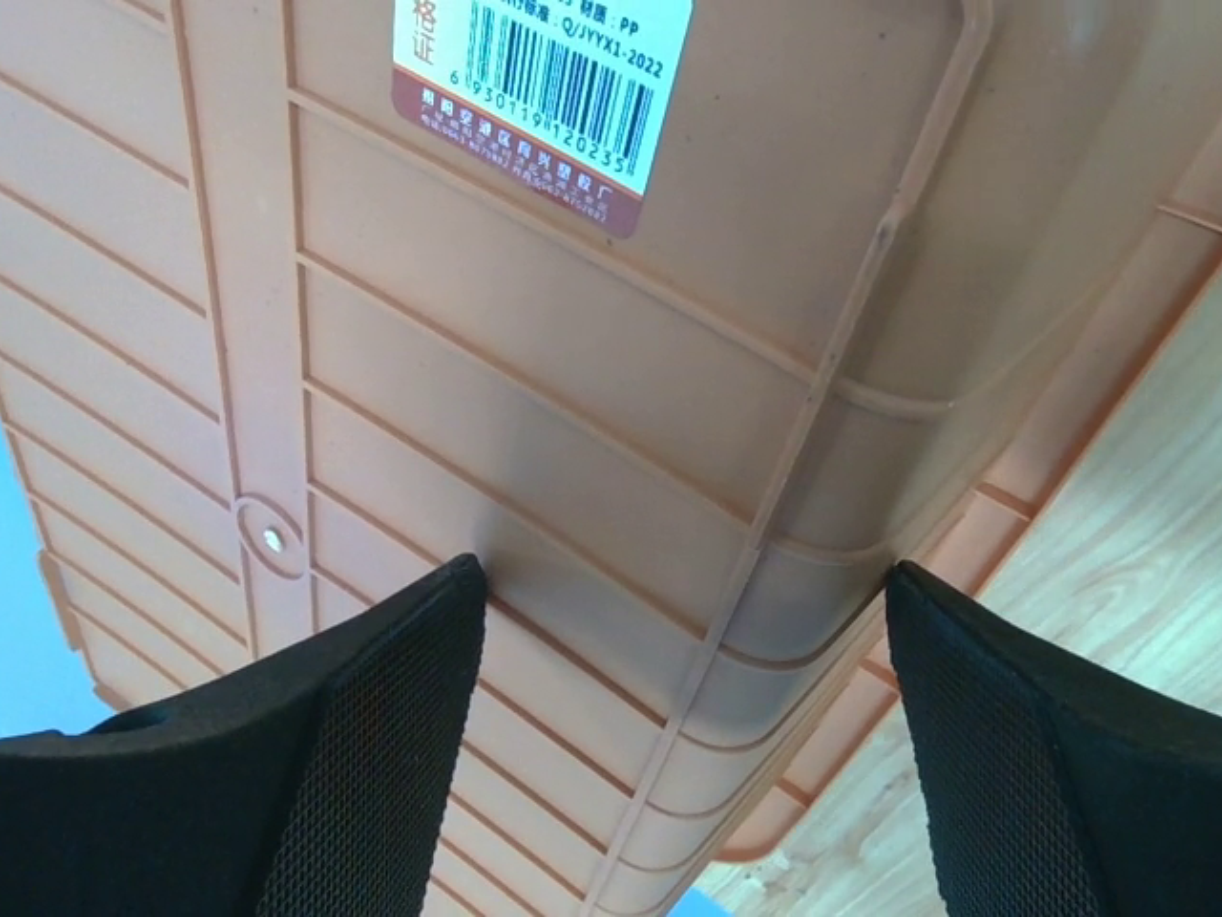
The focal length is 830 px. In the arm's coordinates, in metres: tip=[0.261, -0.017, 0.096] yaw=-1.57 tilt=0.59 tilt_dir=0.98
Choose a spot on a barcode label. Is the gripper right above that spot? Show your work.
Barcode label: pixel (547, 77)
Spot straight below the gripper: (684, 569)
Offset right in the picture ≈ -0.012 m
Offset up in the picture ≈ 0.081 m
Picture right, in the arm's axes = (cos(yaw), sin(yaw)) = (cos(-1.57), sin(-1.57)) = (0.001, -1.000)
Picture up, in the arm's axes = (-sin(yaw), cos(yaw)) = (1.000, 0.001)
Move = offset right × picture right + offset up × picture up = -0.012 × (0.001, -1.000) + 0.081 × (1.000, 0.001) = (0.081, 0.012) m
Goal = tip + move = (0.261, -0.017) + (0.081, 0.012) = (0.342, -0.005) m
Distance to move = √(0.081² + 0.012²) = 0.082 m
Lined up (within 0.02 m)? 0.082 ≥ 0.02, so no
